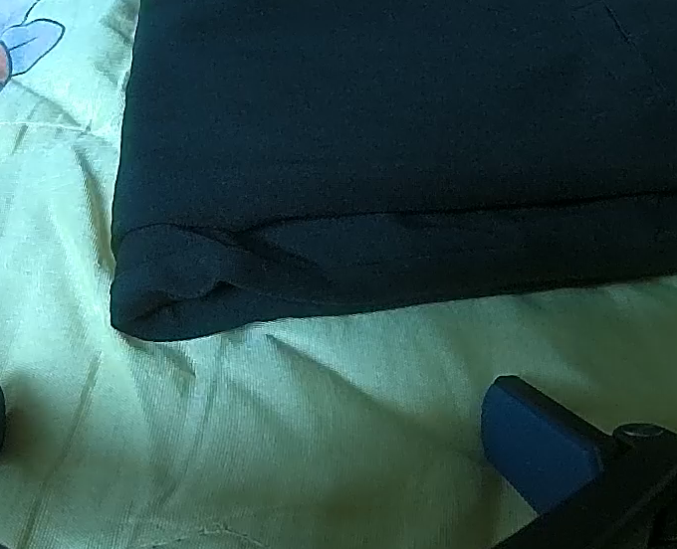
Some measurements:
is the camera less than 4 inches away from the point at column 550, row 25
no
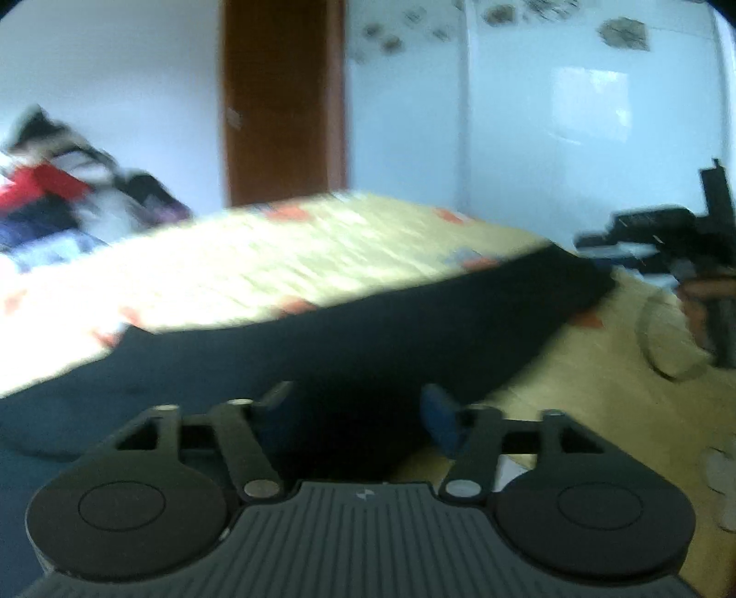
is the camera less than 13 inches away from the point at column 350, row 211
no
